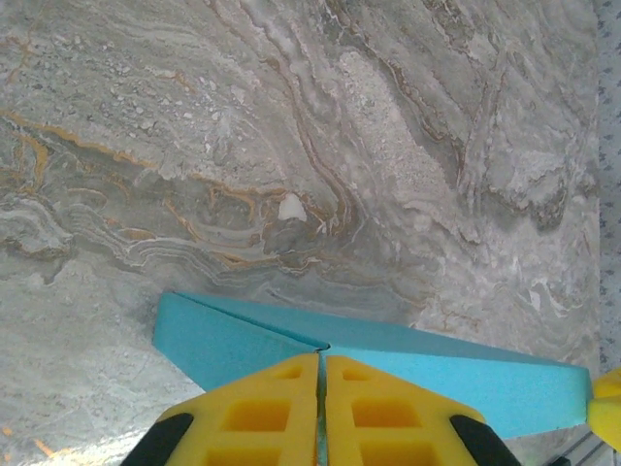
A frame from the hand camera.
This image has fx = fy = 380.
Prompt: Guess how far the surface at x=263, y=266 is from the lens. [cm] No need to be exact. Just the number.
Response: 23

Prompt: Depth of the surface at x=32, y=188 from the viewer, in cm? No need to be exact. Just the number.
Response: 16

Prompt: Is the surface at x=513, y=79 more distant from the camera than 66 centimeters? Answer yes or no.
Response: No.

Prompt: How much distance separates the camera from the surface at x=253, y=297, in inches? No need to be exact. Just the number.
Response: 9

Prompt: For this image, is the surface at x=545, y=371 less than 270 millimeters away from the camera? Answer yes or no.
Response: Yes.

